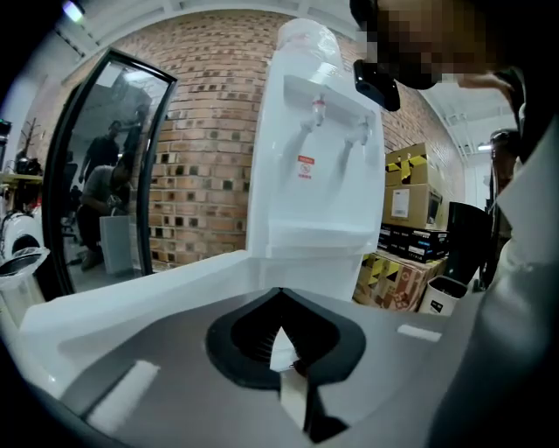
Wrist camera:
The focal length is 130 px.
Q1. closest to cam between point (320, 228) and point (204, 234)?
A1. point (320, 228)

Q2. depth of point (260, 197)
A2. roughly 0.194 m

Q3. distance the dispenser @ (319, 176) and point (375, 192)
A3. roughly 0.145 m

Q4. Find the depth of the dispenser @ (319, 176).
A4. roughly 0.244 m

